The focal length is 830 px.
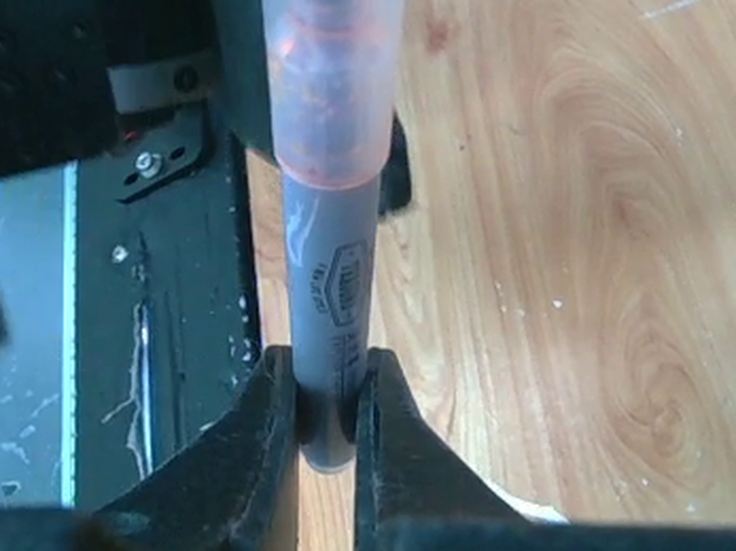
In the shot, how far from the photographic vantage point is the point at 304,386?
0.12m

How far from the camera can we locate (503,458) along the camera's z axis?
30.2 centimetres

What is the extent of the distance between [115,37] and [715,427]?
21.4cm

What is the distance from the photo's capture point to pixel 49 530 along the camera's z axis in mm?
34

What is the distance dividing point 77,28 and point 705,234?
217mm

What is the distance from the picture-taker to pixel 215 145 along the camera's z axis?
43.8cm

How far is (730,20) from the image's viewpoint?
0.30 metres

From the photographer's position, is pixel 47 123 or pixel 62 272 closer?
pixel 47 123

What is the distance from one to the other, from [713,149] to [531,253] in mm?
75

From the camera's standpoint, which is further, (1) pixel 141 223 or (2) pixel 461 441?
(1) pixel 141 223

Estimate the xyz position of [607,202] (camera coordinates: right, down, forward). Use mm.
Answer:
(90, -27, 308)

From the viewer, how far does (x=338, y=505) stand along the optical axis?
8.1cm

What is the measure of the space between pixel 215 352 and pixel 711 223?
0.751 ft

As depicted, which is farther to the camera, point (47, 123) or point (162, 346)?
point (162, 346)

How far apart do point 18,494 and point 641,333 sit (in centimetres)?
33.7

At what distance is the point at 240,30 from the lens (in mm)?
151

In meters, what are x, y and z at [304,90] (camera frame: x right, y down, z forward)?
(-0.006, -0.017, 0.077)

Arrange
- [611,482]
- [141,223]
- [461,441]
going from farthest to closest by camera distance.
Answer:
[141,223] > [461,441] > [611,482]

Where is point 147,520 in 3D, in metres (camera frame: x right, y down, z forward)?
(-0.020, 0.022, 0.074)

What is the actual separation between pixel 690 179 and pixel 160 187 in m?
0.28

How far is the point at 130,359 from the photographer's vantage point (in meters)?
0.42

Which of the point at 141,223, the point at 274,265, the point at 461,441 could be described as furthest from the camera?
the point at 141,223

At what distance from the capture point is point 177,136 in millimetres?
446
